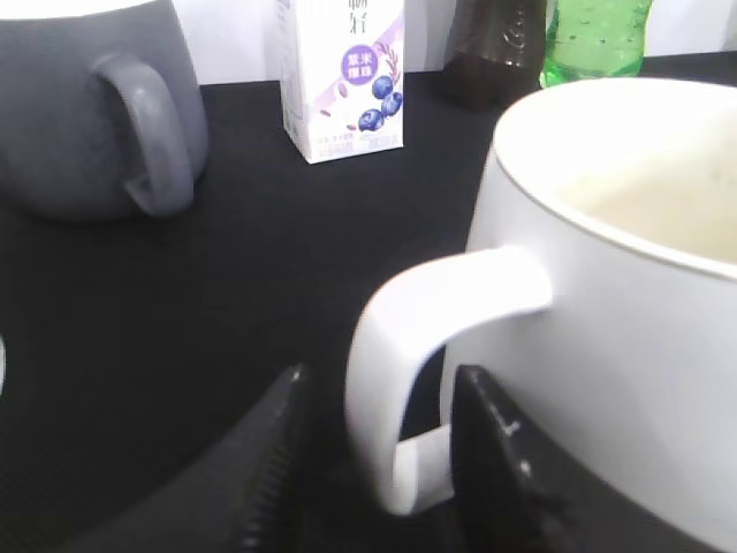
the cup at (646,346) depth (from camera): 80 millimeters
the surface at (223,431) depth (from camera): 153 millimeters
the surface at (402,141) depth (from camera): 300 millimeters
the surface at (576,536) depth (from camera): 63 millimeters
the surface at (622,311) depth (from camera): 81 millimeters
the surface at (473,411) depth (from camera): 99 millimeters
